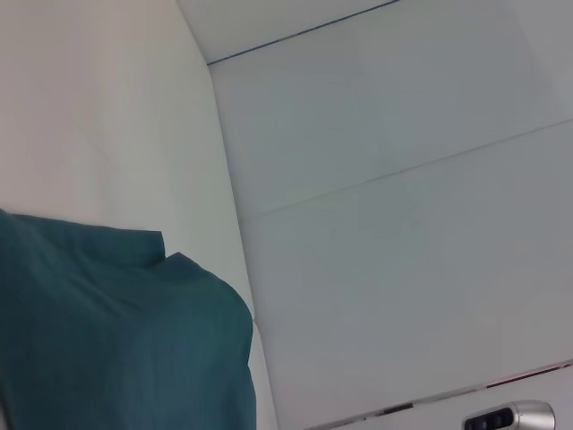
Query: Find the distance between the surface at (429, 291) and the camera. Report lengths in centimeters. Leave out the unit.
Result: 84.0
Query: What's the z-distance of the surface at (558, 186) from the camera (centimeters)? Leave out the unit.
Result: 85.0
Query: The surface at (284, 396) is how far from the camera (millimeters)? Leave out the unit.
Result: 835
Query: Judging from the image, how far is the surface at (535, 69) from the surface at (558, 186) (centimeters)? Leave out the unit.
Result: 22.6
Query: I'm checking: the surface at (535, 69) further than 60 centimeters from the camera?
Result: Yes.
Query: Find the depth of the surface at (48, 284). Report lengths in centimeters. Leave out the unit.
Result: 31.4
